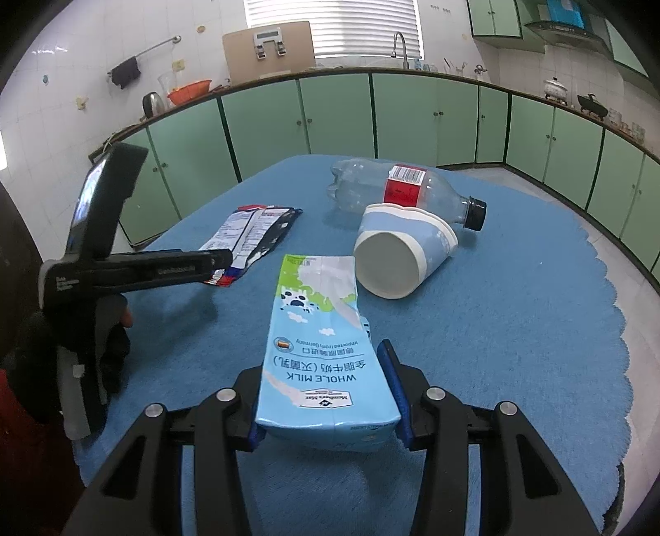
What's the distance to the kettle at (x=152, y=103) from the camera position? Roughly 40.3 in from the viewpoint.
What's the distance to the spot at pixel (x=284, y=241) from the camera position? Roughly 9.9 in from the viewpoint.
What's the distance to the light blue whole milk carton at (x=317, y=351) from the camera position? Roughly 4.1 in from the viewpoint.
What's the distance to the orange basin at (x=190, y=90) from the camera position? Roughly 34.8 in from the viewpoint.
What's the distance to the spot at pixel (x=253, y=369) from the camera position? Roughly 3.6 in from the viewpoint.
What's the distance to the spot at pixel (x=319, y=123) from the camera position? Roughly 49.5 in from the viewpoint.
The spot at pixel (x=544, y=294) — depth? The depth is 6.1 in.
How far into the scene is the spot at pixel (x=394, y=99), counting from the camera? The depth is 48.7 in.
